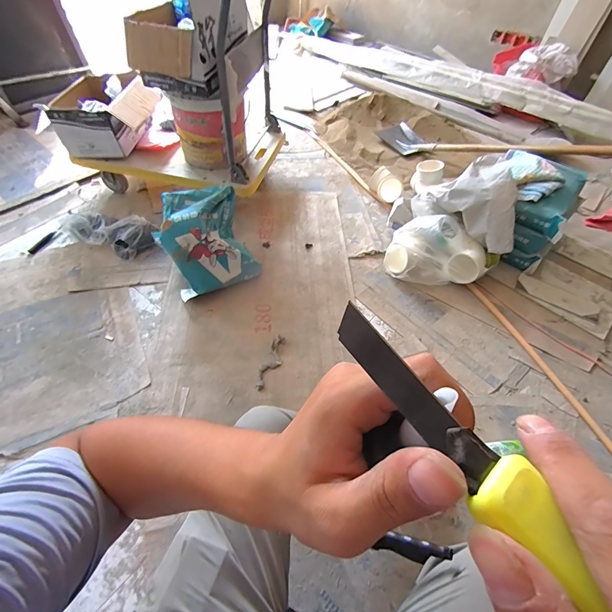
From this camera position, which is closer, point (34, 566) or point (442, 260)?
point (34, 566)

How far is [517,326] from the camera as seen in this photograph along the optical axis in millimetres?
1250

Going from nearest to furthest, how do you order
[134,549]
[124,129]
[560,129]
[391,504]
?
[391,504], [134,549], [124,129], [560,129]

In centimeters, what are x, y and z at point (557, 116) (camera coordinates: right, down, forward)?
(151.8, -114.5, 211.0)

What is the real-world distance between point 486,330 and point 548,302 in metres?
0.310

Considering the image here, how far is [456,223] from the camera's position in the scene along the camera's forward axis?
133.2 centimetres

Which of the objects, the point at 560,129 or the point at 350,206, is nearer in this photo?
the point at 350,206

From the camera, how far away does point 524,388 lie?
3.575 feet

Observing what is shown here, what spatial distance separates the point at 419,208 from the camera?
141.2 centimetres

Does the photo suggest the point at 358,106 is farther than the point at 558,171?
Yes

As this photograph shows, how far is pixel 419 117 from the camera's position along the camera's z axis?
84.25 inches

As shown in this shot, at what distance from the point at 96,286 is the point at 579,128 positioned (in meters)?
2.697

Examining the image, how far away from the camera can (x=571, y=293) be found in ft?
4.400

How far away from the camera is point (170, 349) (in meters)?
1.148

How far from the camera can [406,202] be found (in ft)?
4.850

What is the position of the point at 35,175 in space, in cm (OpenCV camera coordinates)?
(-140.3, -67.3, 183.2)

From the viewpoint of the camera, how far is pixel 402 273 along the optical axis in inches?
52.82

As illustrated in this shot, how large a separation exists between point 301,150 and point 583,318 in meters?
1.576

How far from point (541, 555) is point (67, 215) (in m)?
1.877

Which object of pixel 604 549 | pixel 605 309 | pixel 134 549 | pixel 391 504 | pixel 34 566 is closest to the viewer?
pixel 604 549

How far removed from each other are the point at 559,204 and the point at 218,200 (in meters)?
1.225

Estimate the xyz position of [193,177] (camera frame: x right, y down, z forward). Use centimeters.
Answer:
(-46.2, -53.0, 145.2)

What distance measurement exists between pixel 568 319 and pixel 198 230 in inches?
53.30
